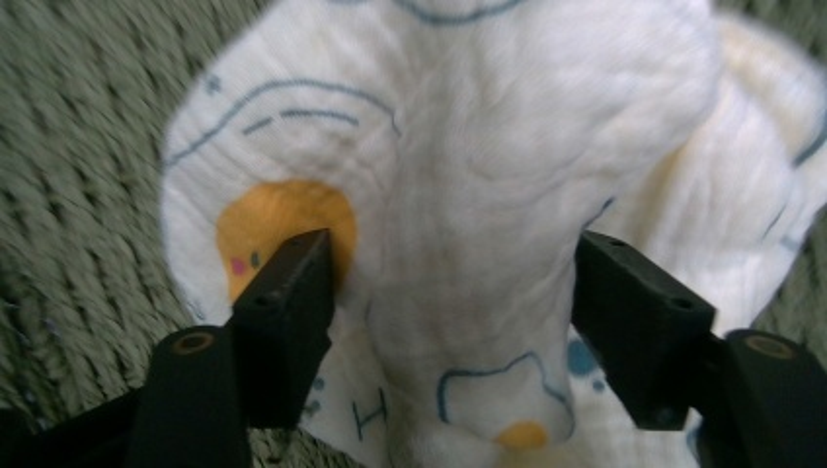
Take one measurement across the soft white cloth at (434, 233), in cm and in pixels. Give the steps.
Physical size ≈ 14.9 cm
Opposite edges: (164, 233), (804, 233)
Size in pixels = 804 - 164 = 640 px
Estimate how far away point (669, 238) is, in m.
0.093
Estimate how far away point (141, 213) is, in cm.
11.3
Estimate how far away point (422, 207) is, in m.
0.087
